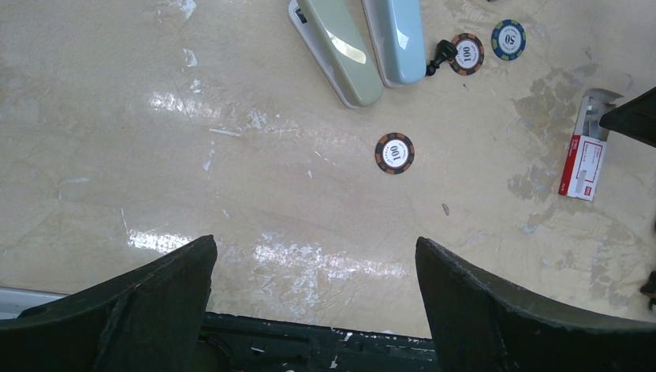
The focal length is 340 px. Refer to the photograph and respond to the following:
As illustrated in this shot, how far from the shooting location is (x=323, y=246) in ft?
1.061

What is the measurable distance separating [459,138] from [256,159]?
20.2 centimetres

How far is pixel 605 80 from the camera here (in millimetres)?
374

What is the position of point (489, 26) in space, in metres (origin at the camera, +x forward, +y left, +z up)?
(0.333, -0.161, 0.159)

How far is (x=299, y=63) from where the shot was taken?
0.975 ft

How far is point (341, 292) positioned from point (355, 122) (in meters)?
0.165

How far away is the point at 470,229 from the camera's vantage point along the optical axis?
0.358 meters

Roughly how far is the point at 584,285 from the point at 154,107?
20.05 inches

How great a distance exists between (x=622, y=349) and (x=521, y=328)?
0.022 metres

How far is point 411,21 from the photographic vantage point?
10.54 inches

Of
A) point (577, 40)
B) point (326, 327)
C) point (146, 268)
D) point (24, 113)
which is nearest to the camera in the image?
point (146, 268)

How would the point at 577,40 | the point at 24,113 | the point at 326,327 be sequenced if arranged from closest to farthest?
the point at 24,113
the point at 326,327
the point at 577,40

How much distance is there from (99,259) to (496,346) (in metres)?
0.307

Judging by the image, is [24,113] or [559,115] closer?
[24,113]

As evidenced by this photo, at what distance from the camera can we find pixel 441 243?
0.352m

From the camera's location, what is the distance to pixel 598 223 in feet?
1.306

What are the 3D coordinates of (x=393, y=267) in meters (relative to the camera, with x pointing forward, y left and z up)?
(0.343, -0.067, -0.083)

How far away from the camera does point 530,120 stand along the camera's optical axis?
358 mm

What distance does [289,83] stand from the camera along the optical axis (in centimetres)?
29.7

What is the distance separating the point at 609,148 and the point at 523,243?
0.155m

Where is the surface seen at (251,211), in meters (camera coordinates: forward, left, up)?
(0.304, 0.068, -0.023)

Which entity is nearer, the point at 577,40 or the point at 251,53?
the point at 251,53

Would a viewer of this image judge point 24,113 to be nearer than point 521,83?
Yes
